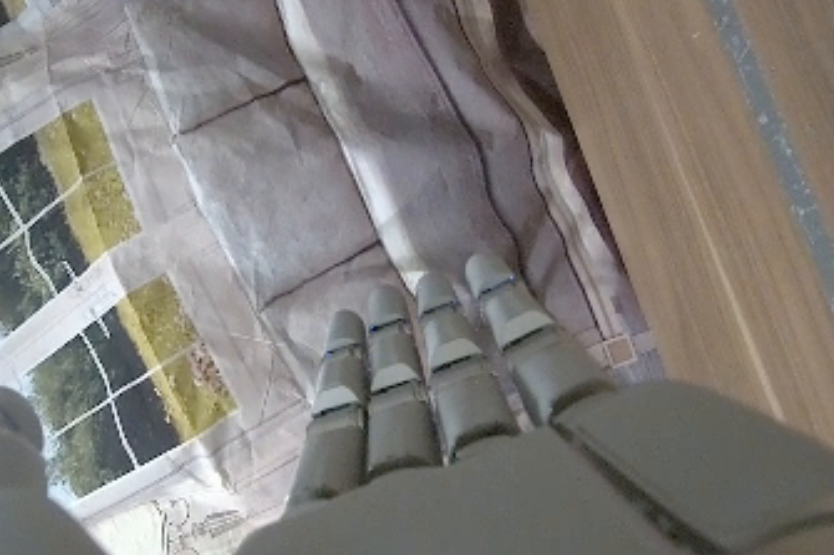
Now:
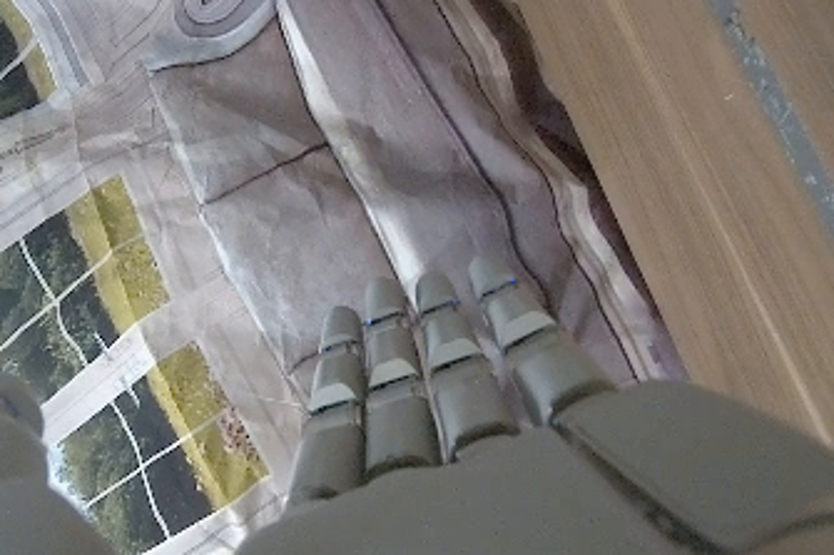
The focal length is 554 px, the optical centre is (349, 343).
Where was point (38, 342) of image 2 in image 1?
[6, 269]
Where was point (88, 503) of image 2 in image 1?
[57, 434]
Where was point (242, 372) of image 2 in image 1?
[213, 307]
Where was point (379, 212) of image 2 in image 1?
[355, 153]
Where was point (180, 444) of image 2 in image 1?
[149, 376]
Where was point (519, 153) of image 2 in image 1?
[497, 98]
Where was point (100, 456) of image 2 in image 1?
[70, 387]
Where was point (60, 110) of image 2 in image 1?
[31, 30]
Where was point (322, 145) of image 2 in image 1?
[300, 80]
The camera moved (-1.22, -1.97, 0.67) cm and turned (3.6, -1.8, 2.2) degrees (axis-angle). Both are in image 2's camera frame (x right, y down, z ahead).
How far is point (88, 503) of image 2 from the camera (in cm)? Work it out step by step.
In image 1: (57, 434)
Lens distortion: small, but non-square pixels can throw off triangulation
Depth: about 60.5 cm
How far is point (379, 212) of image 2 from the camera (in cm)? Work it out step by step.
In image 1: (355, 153)
Lens distortion: small, but non-square pixels can throw off triangulation
Depth: about 54.0 cm
